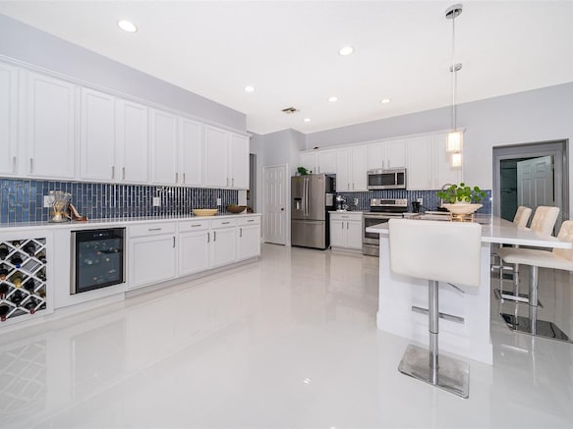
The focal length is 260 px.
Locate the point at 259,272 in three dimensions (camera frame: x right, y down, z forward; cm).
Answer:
(-42, 91, 405)

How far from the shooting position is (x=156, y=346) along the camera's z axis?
1965 mm

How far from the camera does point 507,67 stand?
3509mm

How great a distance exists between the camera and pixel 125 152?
322 centimetres

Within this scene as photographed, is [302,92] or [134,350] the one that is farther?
[302,92]

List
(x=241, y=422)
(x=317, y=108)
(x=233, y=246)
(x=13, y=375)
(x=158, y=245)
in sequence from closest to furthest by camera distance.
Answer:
1. (x=241, y=422)
2. (x=13, y=375)
3. (x=158, y=245)
4. (x=233, y=246)
5. (x=317, y=108)

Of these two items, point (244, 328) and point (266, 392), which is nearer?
point (266, 392)

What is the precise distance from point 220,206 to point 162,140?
1.64 m

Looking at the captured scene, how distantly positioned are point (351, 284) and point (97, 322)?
2859 millimetres

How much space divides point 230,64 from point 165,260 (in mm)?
2643

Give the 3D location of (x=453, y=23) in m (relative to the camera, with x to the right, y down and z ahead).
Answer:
(1.64, -1.88, 2.59)

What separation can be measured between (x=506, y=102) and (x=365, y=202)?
2.95m

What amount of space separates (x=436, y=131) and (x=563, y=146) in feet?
5.96

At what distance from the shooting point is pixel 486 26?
2.65m

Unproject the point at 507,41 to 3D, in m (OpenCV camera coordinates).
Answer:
(2.44, -1.91, 2.92)

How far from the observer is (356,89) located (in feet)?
13.7

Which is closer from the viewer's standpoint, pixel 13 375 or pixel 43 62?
pixel 13 375

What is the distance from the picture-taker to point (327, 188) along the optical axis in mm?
5912

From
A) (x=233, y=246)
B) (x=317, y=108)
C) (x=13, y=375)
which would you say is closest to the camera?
(x=13, y=375)

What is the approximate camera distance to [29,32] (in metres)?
2.63

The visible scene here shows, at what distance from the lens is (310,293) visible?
316 cm

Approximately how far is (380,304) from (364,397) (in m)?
0.93

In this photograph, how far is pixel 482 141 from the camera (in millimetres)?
4725
